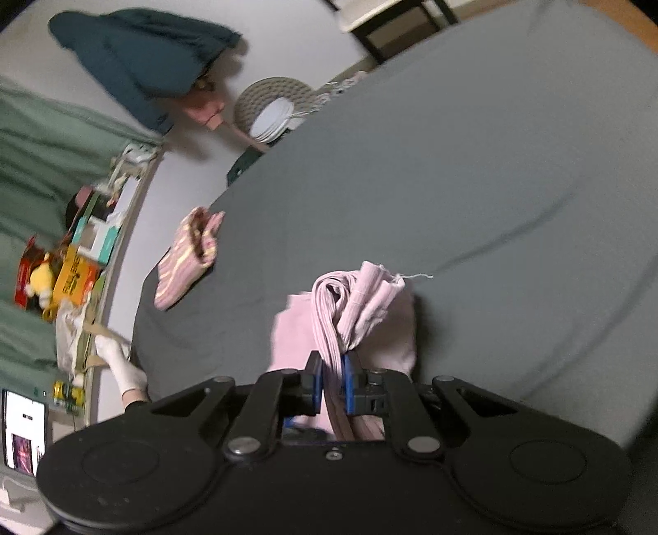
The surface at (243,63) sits 48.1 inches from the camera.
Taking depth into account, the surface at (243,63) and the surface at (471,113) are 58.5 inches apart.
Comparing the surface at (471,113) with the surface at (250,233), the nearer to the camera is the surface at (471,113).
